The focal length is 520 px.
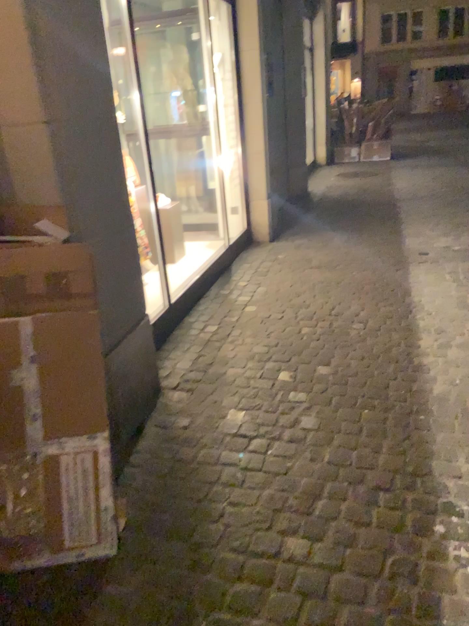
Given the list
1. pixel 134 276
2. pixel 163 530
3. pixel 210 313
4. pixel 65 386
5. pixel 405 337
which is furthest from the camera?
pixel 210 313

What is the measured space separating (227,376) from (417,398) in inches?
38.5

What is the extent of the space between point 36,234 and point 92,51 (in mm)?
734

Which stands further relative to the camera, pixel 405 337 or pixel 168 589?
pixel 405 337

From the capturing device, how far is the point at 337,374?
274cm

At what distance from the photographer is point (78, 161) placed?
1.91m

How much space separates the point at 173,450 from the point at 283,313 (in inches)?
62.5

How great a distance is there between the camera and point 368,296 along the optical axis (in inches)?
149

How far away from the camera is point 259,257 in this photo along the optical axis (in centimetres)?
487

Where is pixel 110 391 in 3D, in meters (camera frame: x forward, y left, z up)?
(2.25, 0.54, -0.37)

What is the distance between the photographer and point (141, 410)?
2371mm

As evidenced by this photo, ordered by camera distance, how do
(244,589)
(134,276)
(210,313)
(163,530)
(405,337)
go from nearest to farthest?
(244,589) → (163,530) → (134,276) → (405,337) → (210,313)

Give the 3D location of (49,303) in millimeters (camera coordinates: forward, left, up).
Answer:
(1720, 615, 10)

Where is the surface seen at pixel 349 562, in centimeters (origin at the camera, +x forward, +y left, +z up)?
(161, -36, -80)

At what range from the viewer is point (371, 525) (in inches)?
68.8

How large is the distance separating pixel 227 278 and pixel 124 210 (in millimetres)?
2106

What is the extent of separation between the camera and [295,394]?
8.51ft

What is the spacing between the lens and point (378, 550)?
165 cm

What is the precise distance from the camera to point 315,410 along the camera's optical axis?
2432 millimetres

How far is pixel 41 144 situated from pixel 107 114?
380 mm

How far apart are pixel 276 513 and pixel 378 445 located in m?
0.58

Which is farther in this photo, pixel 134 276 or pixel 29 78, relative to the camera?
pixel 134 276

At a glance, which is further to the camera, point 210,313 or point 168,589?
point 210,313
